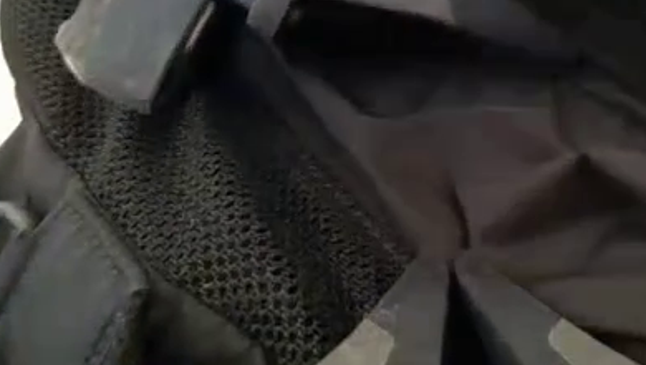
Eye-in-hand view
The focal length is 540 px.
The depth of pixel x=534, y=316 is 7.2 cm.
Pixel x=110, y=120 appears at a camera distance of 13.8 cm.
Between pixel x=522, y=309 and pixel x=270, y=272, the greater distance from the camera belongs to pixel x=270, y=272.
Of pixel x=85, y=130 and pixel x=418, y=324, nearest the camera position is pixel x=418, y=324.
